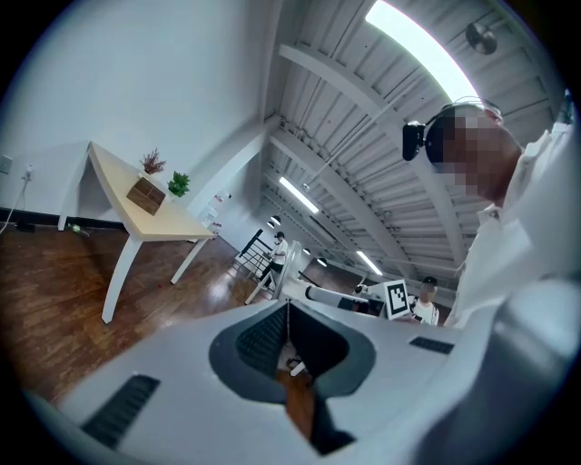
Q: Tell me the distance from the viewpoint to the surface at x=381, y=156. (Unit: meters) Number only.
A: 1.631
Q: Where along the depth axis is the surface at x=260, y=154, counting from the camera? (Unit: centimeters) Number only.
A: 317.0
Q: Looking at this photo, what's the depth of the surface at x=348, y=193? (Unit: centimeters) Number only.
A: 258.2
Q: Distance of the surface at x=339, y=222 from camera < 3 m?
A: no
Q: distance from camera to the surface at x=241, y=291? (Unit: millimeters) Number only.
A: 2344
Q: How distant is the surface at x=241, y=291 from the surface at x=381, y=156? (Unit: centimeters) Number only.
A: 322.0
